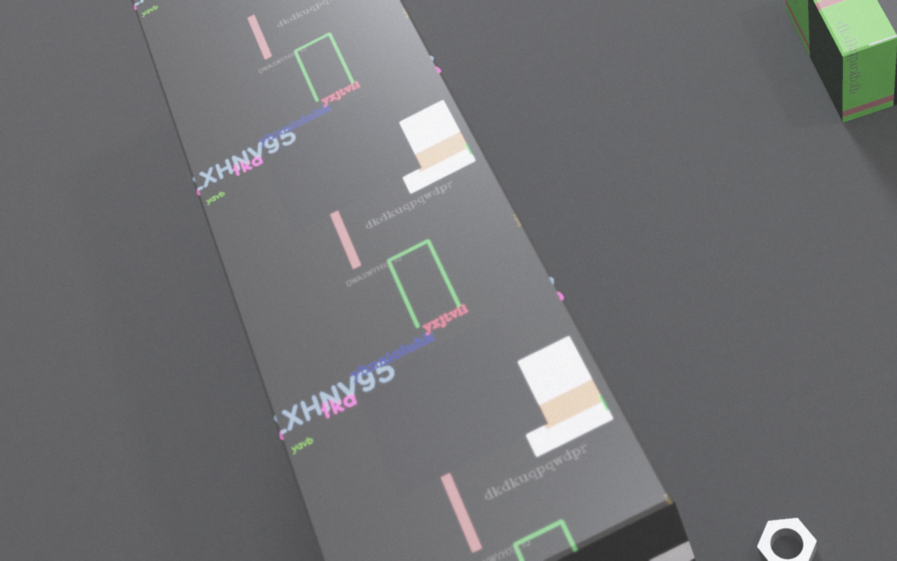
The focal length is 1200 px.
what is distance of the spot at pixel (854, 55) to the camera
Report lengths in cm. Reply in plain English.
Around 43.5 centimetres.

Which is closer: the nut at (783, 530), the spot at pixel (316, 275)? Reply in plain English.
Pretty sure it's the spot at pixel (316, 275).

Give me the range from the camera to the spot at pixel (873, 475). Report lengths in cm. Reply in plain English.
Maybe 39.9 centimetres.

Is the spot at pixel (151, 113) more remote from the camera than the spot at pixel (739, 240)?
Yes.

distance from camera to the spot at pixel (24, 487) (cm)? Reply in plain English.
49.0 centimetres or so.

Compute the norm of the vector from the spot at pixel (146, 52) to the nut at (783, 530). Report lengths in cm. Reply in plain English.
My estimate is 38.6 centimetres.

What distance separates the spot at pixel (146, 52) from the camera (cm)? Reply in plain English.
I'd say 59.9 centimetres.

